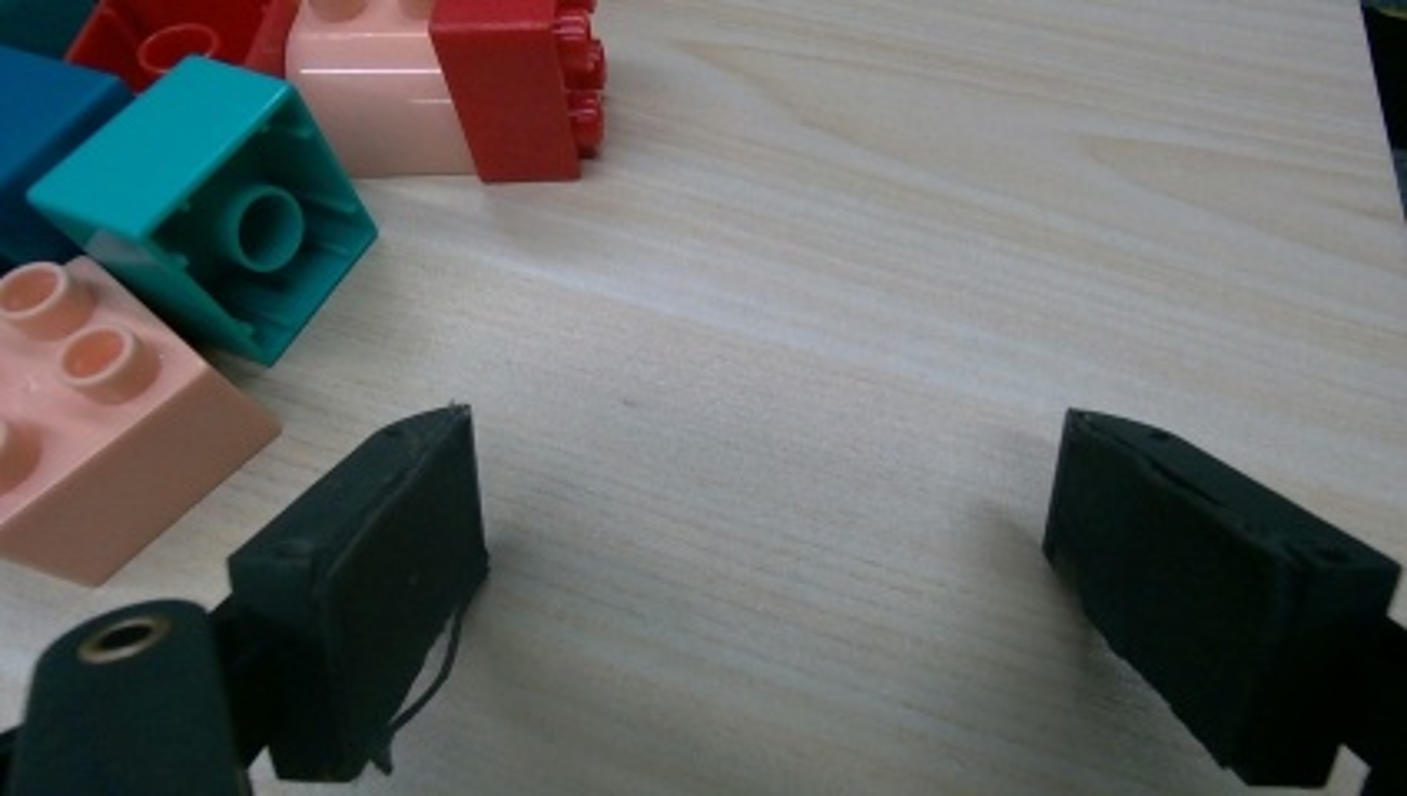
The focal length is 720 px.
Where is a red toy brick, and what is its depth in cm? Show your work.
Position in the image: (519, 51)
Opposite edges: (452, 91), (598, 91)
Span in pixels = 598 - 452 = 146 px
Real span: about 2.5 cm
Depth = focal length * real span / span in pixels = 720 * 2.5 / 146 = 12.3 cm
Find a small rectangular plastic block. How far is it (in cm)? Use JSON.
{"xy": [204, 197], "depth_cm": 10.0}
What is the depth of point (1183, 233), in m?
0.131
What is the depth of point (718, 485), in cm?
10.8
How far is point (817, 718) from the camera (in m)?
0.093
